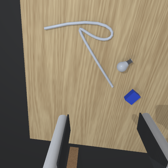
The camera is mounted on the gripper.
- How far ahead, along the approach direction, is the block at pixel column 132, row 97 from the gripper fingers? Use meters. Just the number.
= 0.264
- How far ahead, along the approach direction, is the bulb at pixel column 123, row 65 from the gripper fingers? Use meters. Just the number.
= 0.258
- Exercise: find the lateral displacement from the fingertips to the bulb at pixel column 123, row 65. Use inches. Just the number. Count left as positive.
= -3.2
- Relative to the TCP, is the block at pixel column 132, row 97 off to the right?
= Yes
